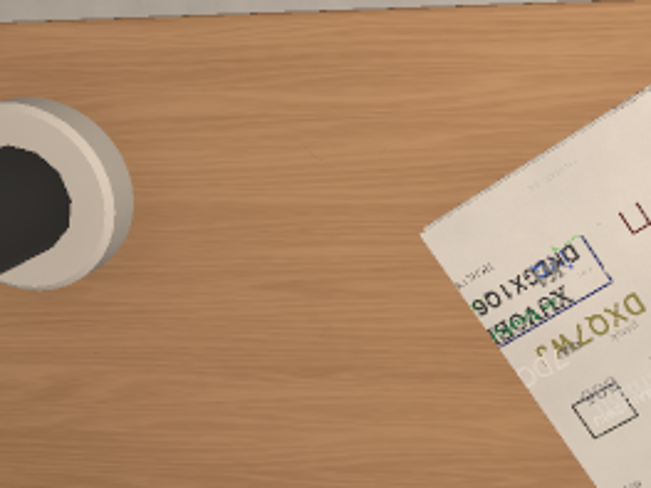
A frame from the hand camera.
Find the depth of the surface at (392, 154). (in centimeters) 38.1 cm
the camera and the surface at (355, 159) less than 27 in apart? Yes
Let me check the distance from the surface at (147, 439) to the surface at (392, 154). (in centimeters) 20.4 cm
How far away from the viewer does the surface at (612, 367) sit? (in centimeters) 37.0 cm
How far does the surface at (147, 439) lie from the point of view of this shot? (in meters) 0.467 m
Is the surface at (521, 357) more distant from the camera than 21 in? No
